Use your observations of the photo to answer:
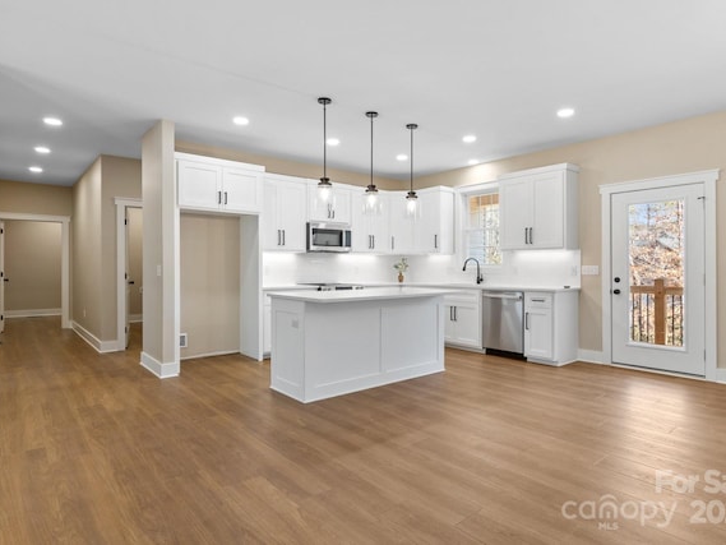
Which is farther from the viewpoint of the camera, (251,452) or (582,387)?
(582,387)

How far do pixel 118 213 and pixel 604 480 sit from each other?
6.73 m

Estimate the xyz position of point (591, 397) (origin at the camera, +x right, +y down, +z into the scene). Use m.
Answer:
(2.04, 1.12, 3.96)

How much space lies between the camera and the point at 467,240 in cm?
710

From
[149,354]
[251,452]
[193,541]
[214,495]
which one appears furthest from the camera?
[149,354]

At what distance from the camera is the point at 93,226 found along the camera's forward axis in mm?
6996

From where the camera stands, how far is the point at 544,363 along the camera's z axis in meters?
5.37

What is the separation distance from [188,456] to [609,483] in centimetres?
245

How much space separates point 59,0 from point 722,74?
479 centimetres

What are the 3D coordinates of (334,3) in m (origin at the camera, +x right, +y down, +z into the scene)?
(-0.17, -1.61, 2.71)

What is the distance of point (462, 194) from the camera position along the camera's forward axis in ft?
23.4

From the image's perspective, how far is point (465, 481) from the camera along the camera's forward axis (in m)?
2.43

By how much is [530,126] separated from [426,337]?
8.59 feet

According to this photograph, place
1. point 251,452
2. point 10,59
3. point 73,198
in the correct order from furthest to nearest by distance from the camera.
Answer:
1. point 73,198
2. point 10,59
3. point 251,452

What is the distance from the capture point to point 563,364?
532cm

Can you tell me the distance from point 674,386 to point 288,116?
4710 millimetres

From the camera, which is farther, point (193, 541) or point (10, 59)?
point (10, 59)

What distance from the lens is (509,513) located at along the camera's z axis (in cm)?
211

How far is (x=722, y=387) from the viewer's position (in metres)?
4.24

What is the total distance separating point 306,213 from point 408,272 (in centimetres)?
239

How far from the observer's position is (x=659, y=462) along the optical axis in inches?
103

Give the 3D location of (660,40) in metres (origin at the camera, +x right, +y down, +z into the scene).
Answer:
(2.05, -1.60, 3.04)
